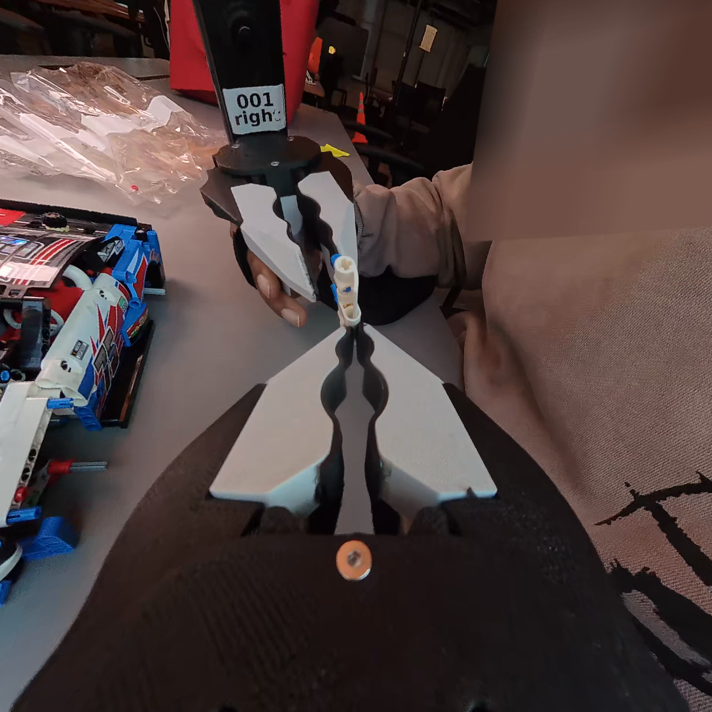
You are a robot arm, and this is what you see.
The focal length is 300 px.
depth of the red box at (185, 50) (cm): 69.7
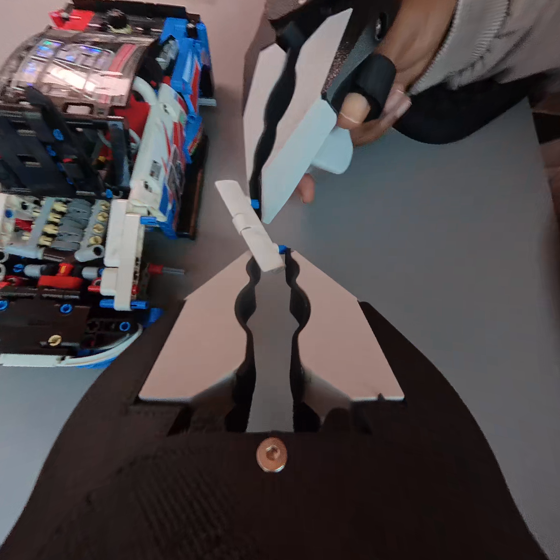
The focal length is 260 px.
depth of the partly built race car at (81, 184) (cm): 13.6
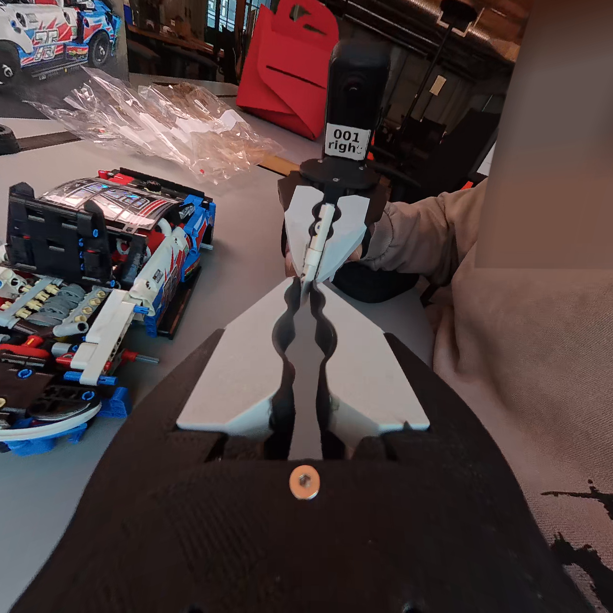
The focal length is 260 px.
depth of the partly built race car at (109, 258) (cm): 16.5
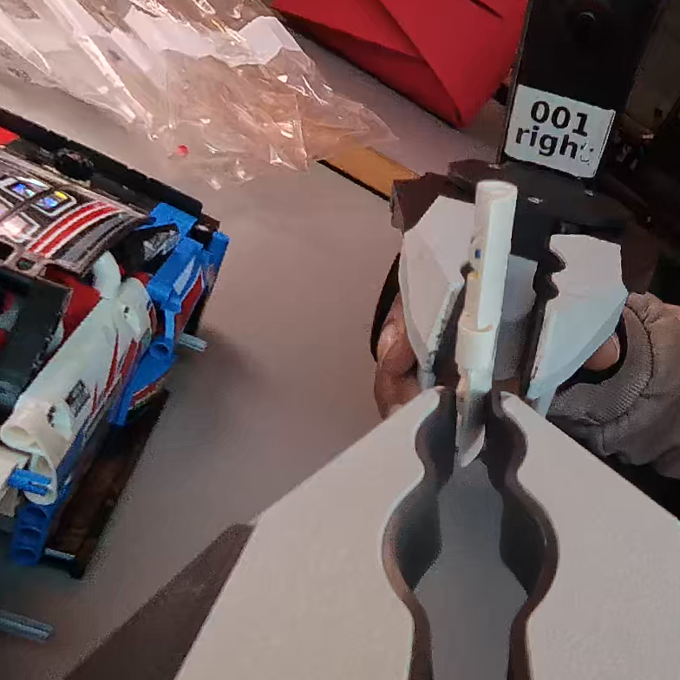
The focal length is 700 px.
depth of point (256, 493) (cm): 27.0
